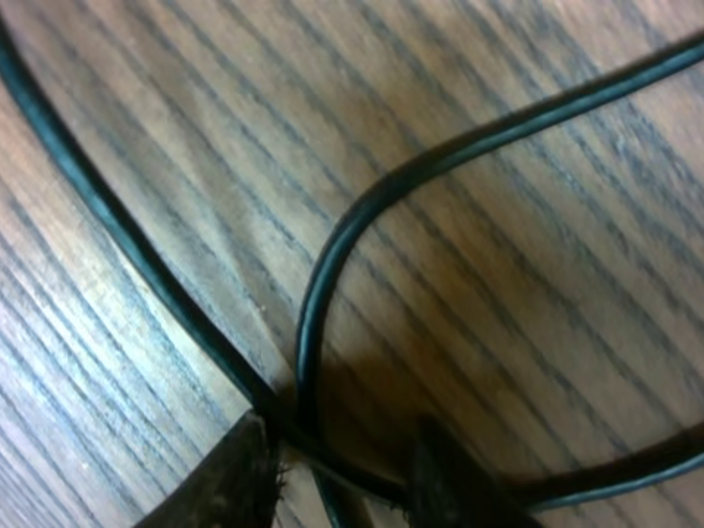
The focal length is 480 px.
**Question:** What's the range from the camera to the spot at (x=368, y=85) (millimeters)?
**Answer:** Around 87 mm.

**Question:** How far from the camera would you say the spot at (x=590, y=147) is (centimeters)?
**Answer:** Maybe 8.5 cm.

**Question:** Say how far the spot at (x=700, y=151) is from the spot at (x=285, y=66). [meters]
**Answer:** approx 0.076 m

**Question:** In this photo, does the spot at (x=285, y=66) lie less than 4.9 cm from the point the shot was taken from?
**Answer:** No

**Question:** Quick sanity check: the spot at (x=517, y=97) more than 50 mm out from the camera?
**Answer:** Yes

